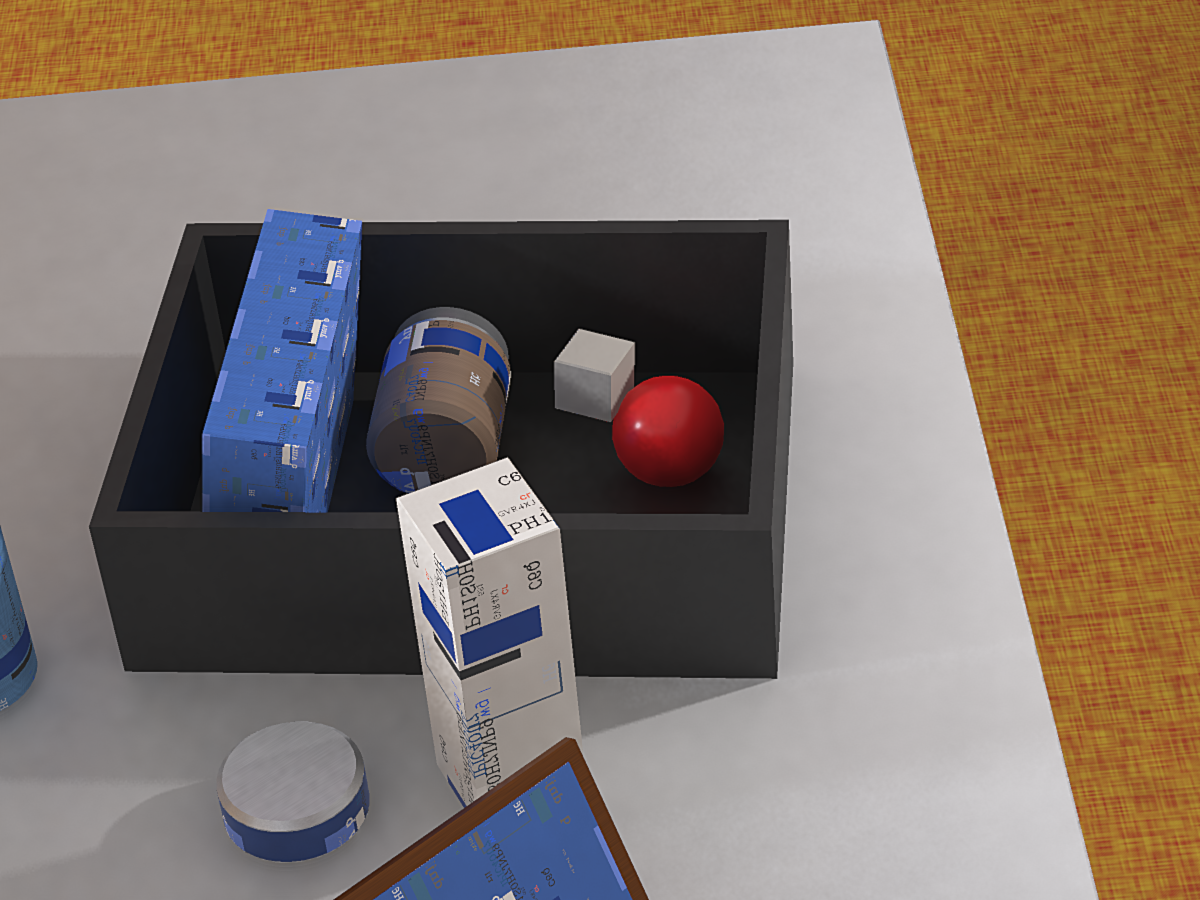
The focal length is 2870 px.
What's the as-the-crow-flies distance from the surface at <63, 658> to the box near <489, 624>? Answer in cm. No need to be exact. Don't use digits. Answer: thirty-six centimetres
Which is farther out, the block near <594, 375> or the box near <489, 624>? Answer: the block
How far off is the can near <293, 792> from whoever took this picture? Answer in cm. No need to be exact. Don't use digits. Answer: one hundred sixty-three centimetres
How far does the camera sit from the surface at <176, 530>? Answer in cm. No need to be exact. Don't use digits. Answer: one hundred sixty-eight centimetres
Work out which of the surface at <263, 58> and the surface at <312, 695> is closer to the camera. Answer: the surface at <312, 695>
